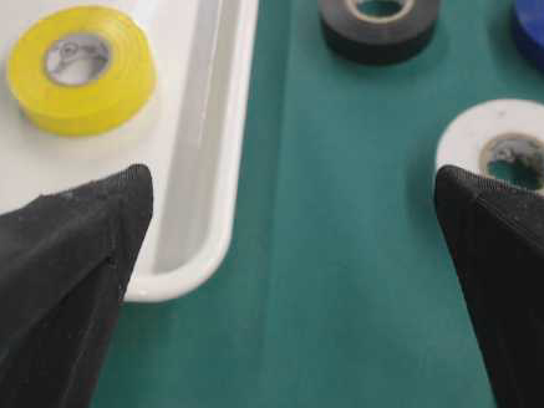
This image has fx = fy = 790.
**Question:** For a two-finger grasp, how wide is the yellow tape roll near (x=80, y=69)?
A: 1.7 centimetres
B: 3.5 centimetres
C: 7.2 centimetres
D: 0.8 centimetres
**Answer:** C

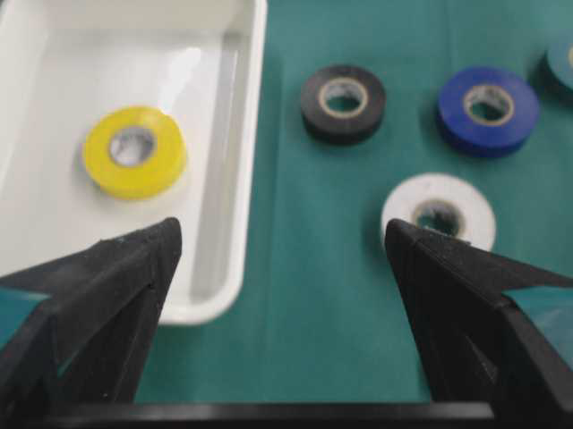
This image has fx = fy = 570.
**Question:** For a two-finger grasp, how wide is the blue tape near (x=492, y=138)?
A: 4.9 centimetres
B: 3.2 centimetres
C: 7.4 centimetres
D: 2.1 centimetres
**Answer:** C

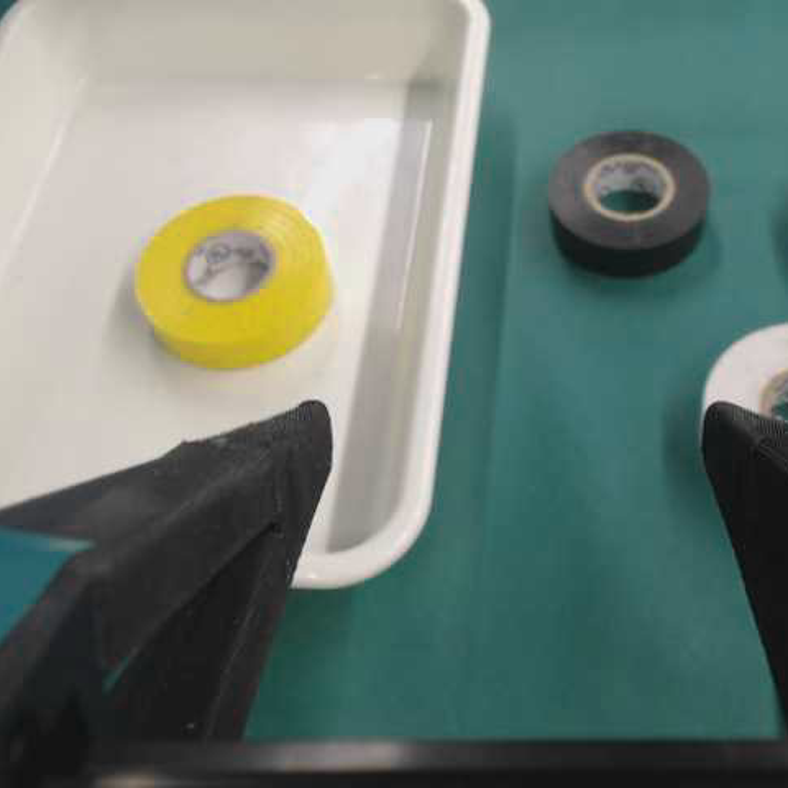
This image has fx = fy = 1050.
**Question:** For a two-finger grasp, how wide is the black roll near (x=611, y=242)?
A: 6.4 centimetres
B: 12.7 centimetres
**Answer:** A

